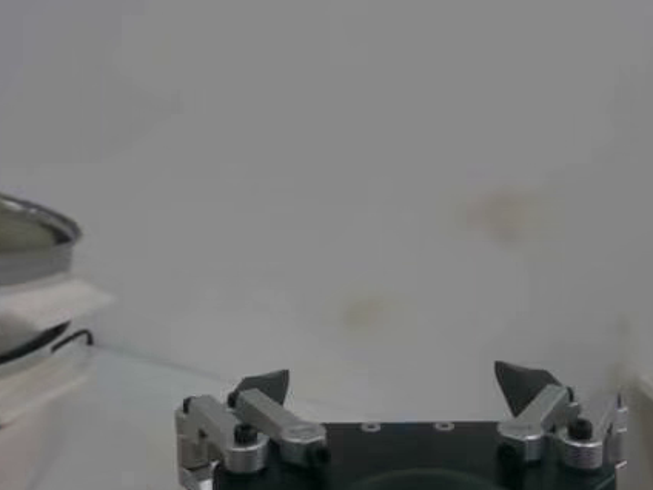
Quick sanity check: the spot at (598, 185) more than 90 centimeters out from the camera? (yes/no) no
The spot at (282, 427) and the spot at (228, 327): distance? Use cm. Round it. 58 centimeters
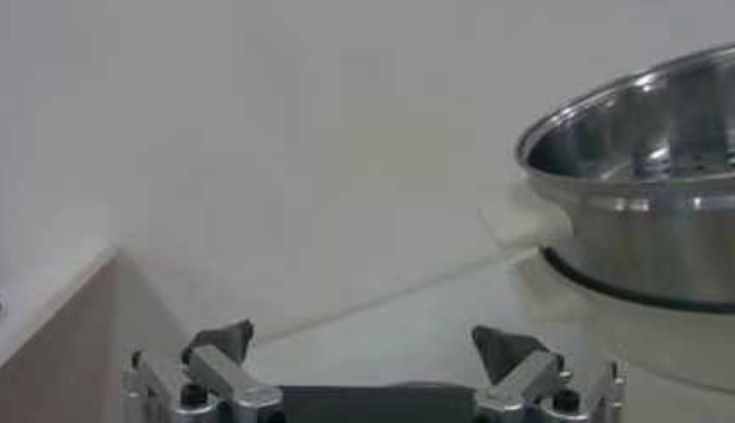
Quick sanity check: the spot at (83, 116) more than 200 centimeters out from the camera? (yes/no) no
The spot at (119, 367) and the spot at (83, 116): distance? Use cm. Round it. 35 centimeters
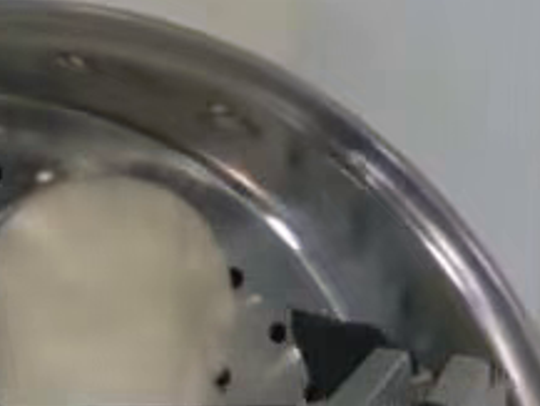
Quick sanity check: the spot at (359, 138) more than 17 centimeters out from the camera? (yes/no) yes
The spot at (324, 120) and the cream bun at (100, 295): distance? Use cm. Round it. 8 centimeters
